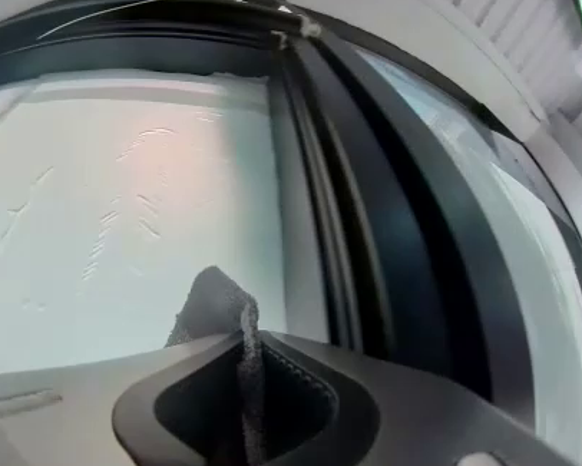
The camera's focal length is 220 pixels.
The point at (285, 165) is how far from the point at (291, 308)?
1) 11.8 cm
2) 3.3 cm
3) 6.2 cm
1
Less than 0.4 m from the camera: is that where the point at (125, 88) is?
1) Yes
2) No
1
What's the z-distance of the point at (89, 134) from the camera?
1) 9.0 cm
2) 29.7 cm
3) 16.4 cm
3
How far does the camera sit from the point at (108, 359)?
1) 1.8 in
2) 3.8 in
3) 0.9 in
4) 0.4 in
2
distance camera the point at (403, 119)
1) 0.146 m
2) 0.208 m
1
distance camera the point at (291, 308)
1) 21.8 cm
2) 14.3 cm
2
